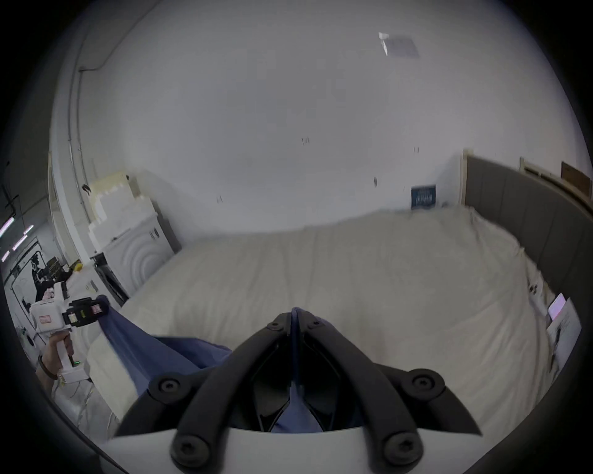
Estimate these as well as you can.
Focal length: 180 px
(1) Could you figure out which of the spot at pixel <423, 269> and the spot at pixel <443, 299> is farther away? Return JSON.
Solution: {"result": "spot at pixel <423, 269>"}
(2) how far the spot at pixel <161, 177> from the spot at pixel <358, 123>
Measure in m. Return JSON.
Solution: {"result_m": 1.444}
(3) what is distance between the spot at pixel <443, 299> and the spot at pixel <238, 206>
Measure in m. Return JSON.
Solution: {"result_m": 1.153}
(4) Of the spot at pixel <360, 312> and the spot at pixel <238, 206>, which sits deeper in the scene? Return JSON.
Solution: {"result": "spot at pixel <238, 206>"}
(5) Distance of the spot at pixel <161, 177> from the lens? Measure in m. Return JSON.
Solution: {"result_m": 1.079}
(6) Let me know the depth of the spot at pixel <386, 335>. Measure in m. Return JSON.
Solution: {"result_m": 0.352}
